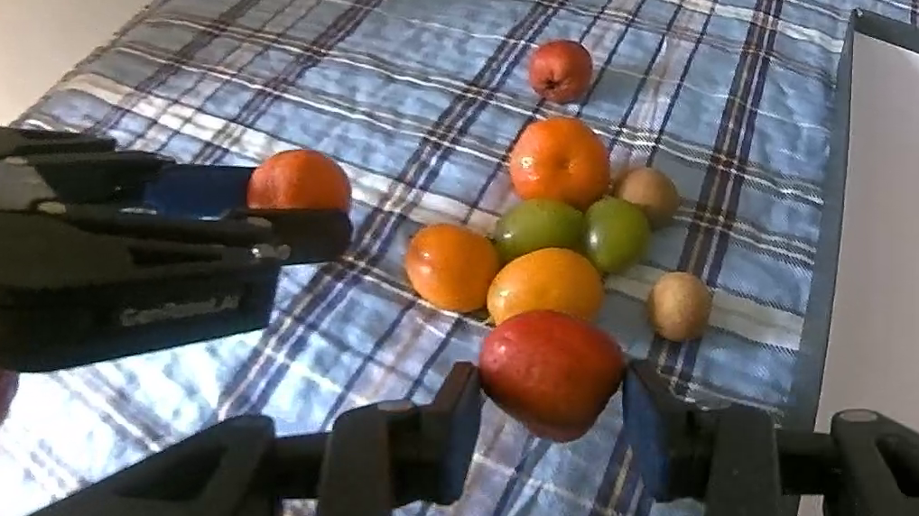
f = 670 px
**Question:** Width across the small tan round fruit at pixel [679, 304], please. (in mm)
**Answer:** ~22 mm

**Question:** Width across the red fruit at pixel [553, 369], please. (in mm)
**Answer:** ~29 mm

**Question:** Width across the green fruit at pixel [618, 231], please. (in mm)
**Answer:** ~24 mm

